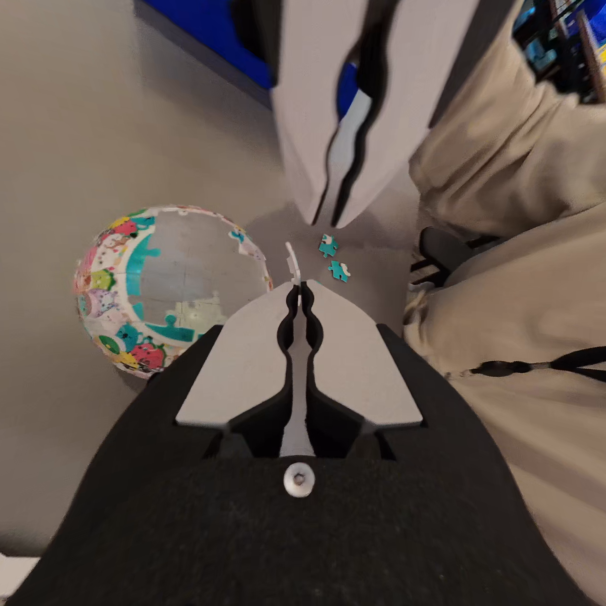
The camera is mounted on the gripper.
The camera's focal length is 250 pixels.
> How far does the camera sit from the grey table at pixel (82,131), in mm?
239 mm from the camera.
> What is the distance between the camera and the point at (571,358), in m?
About 0.282 m.
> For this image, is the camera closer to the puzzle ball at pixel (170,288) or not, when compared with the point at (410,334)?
Yes.
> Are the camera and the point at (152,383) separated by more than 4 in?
No.
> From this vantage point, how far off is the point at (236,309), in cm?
I'd say 15.8 cm.
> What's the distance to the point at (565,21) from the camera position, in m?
Depth: 1.923 m.
